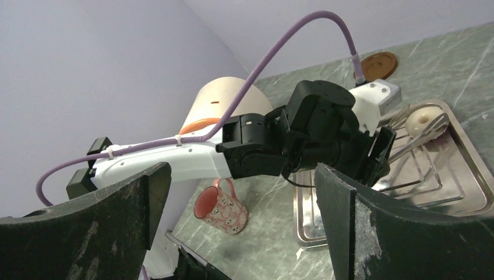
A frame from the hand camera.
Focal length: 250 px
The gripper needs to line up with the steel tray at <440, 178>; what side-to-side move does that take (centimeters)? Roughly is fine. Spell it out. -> thirty-three centimetres to the right
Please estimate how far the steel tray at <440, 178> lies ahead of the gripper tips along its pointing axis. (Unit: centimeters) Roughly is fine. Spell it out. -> fourteen centimetres
